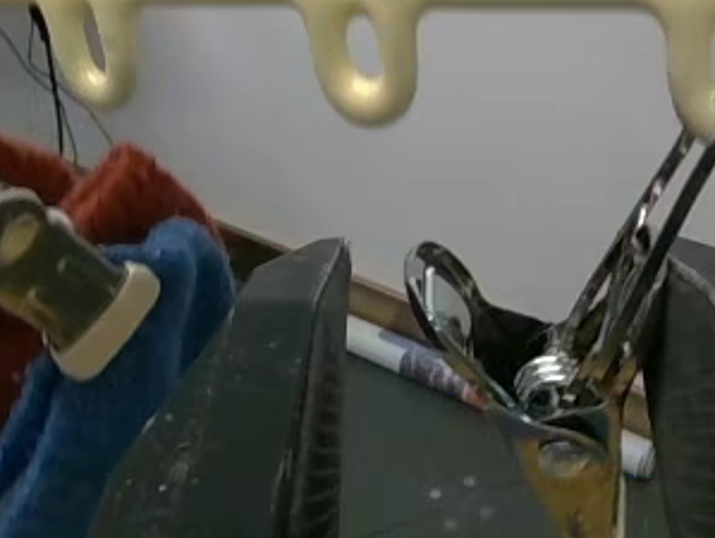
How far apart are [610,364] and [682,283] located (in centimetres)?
1.4

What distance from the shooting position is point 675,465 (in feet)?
0.29

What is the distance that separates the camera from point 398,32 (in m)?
0.09

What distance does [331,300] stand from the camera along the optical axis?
0.09 m

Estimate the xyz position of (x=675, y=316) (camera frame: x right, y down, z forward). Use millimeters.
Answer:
(30, 5, 88)

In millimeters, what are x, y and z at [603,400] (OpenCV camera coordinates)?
(26, 14, 99)

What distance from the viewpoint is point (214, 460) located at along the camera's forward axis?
0.223 feet

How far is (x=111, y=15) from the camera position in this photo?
105 millimetres

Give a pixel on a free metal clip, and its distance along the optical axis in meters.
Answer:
(575,419), 0.099 meters

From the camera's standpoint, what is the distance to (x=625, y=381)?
97mm

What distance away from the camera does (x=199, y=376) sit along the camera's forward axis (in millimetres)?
76

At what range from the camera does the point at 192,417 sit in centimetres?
7.2
